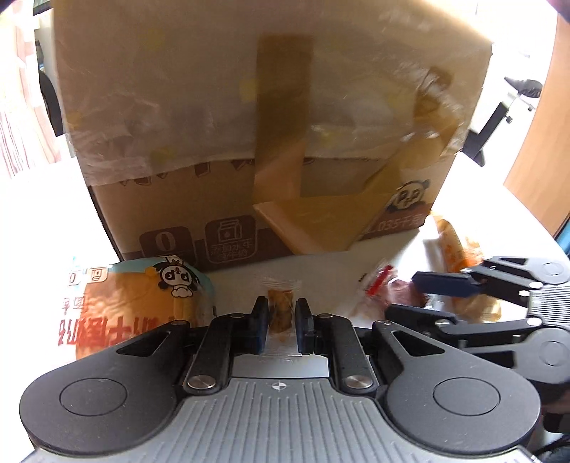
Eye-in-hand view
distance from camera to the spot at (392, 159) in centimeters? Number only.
15.6
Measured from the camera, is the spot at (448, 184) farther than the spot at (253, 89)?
yes
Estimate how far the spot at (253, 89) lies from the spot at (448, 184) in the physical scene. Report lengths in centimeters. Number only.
33.0
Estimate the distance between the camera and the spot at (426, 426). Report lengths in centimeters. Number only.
4.0
